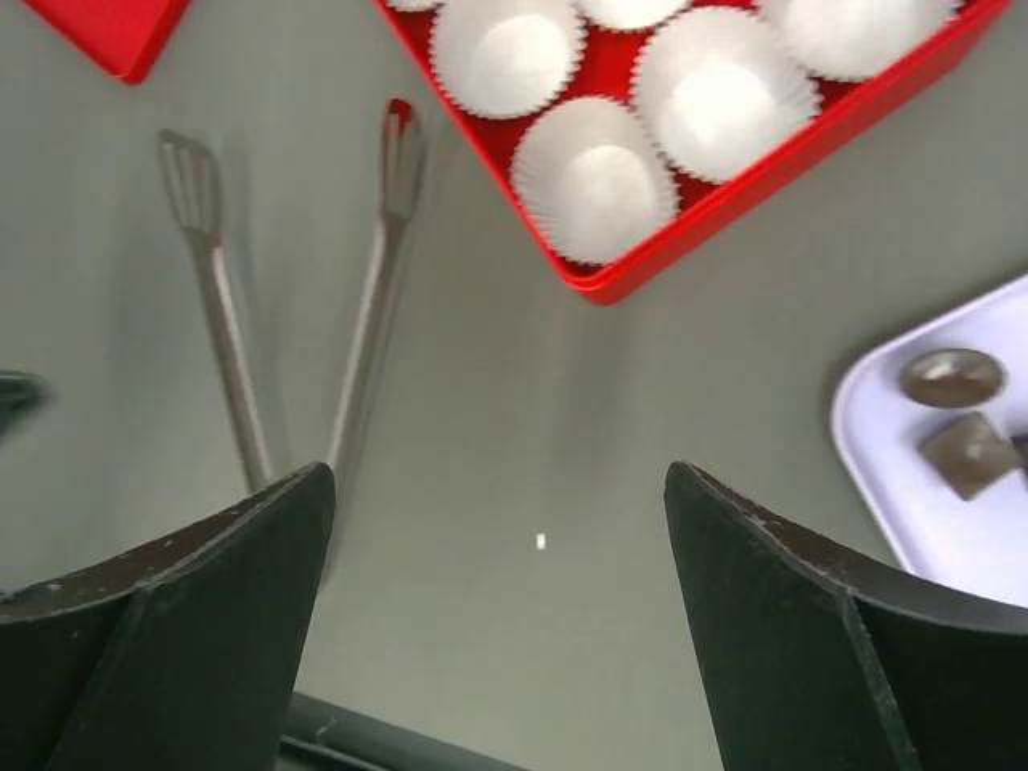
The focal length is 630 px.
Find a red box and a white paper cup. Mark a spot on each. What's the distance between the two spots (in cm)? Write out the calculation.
Red box: at (858, 105), depth ≈ 22.8 cm
White paper cup: at (723, 95), depth ≈ 27.4 cm
Difference in the image plane ≈ 4.2 cm
Depth difference = 27.4 - 22.8 = 4.6 cm
Distance = √(difference in the image plane² + depth difference²) = √(4.2² + 4.6²) = 6.2 cm
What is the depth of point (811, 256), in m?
0.283
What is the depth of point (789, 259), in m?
0.285
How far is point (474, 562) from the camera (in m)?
0.327
